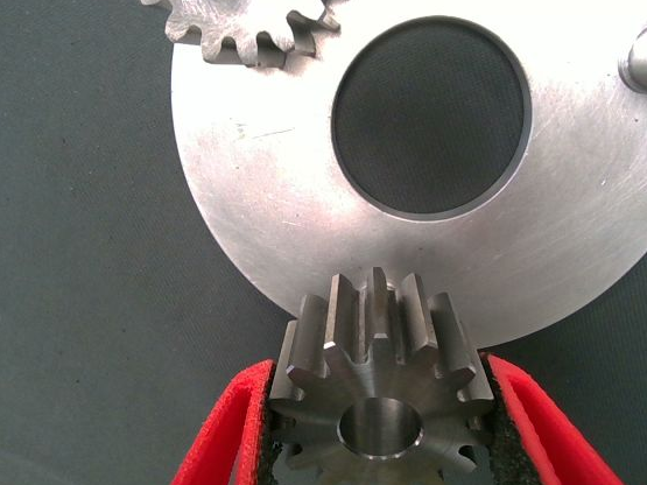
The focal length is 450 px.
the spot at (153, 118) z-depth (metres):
0.130
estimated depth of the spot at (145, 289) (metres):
0.150
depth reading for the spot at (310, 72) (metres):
0.113
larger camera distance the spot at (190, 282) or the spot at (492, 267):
spot at (190, 282)
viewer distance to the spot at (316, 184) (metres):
0.123
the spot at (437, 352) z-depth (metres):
0.074
